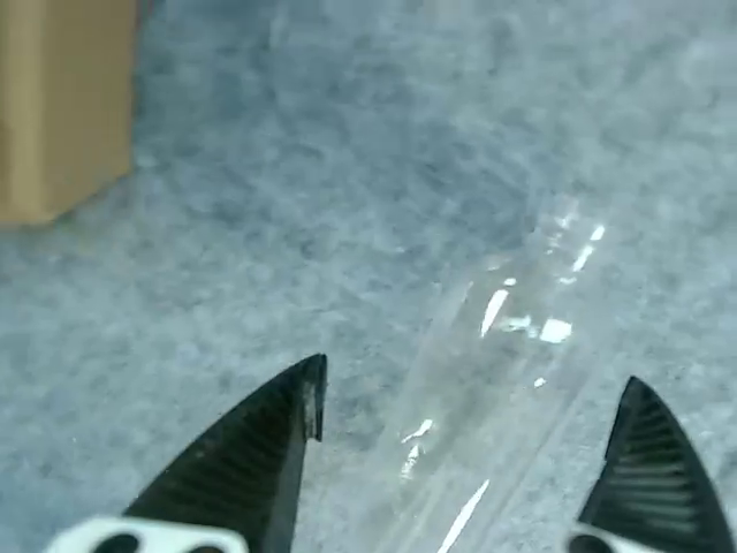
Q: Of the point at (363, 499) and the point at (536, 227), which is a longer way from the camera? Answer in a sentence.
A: That's the point at (363, 499).
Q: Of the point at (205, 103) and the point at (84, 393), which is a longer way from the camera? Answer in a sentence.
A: That's the point at (84, 393).
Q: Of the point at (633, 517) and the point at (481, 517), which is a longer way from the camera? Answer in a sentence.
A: That's the point at (481, 517).
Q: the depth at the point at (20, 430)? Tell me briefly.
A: Around 18.1 centimeters.
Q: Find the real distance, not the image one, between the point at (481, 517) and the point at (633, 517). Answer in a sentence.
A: It's about 12.0 centimeters.
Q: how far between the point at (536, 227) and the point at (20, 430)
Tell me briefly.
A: 18.5 centimeters or so.
